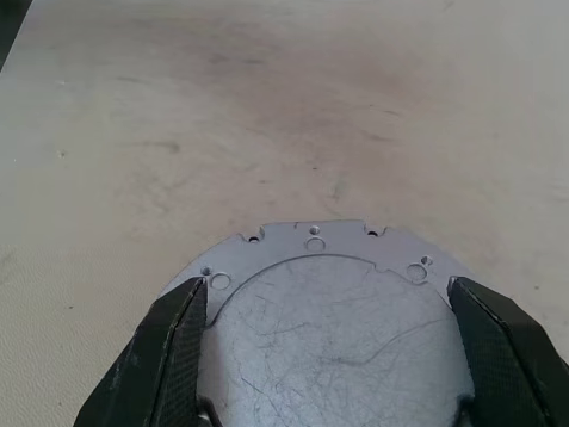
[request] The lid at pixel 329,358 from pixel 1,134, distance? A rough figure will do.
[reply] 17cm.
[request] depth from camera for pixel 123,93
A rough figure will do.
[reply] 21cm.
[request] Please verify whether the lens is less than 10cm from pixel 475,152. Reply YES or NO.
[reply] NO.
[request] Along the optical axis, what's the offset from pixel 208,401 to pixel 472,212? A rough figure will do.
[reply] 7cm.
[request] camera to the lid at pixel 329,358 distance pls
A rough figure will do.
[reply] 9cm.
[request] Distance of pixel 445,420 from camera < 4.2cm? Reply YES or NO.
[reply] NO.
[request] Which is nearest the camera out of pixel 6,283 and pixel 1,134?
[reply] Pixel 6,283.
